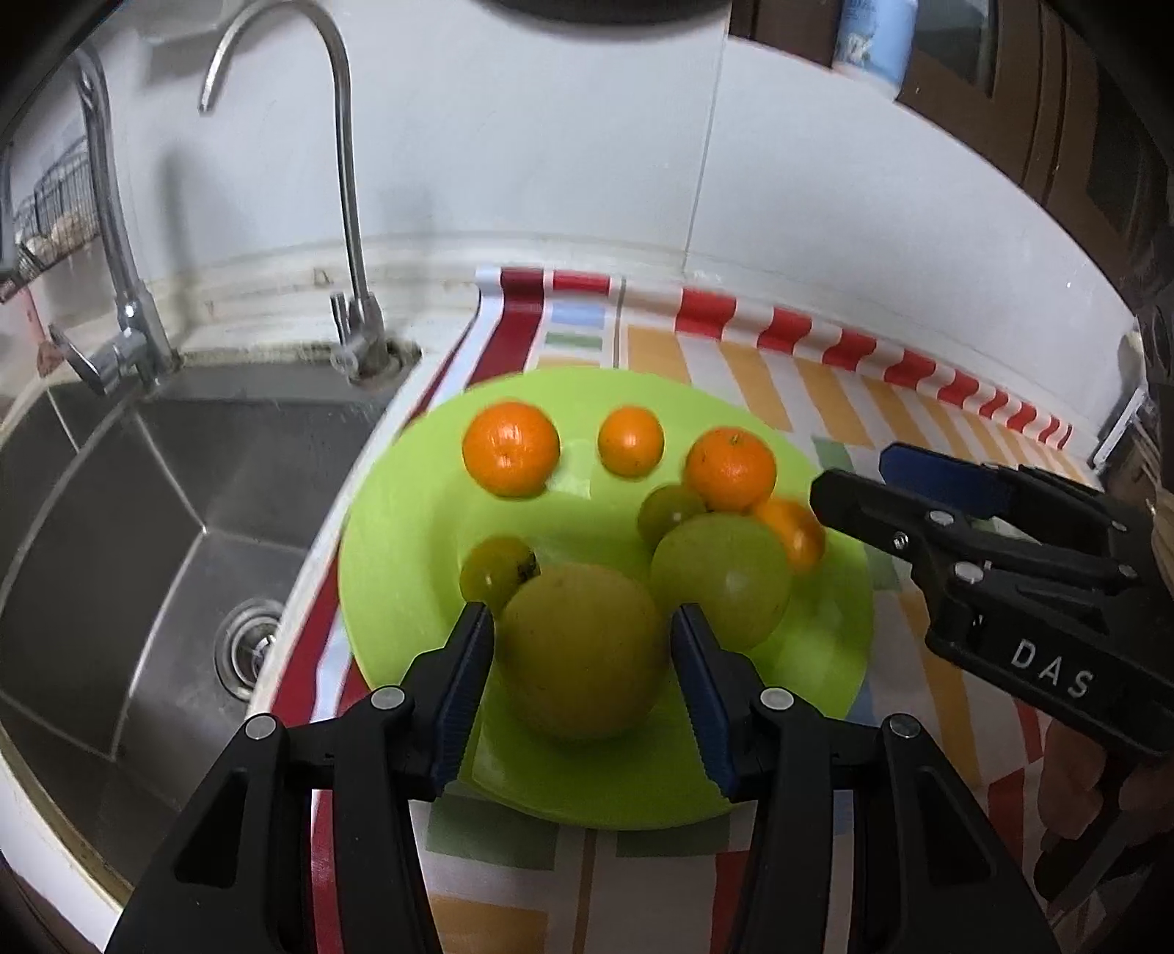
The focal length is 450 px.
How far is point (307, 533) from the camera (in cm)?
37.9
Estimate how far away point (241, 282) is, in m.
0.308
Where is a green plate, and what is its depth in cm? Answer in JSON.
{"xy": [417, 514], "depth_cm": 17.1}
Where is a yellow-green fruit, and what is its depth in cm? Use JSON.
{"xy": [580, 654], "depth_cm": 9.7}
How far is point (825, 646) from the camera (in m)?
0.147
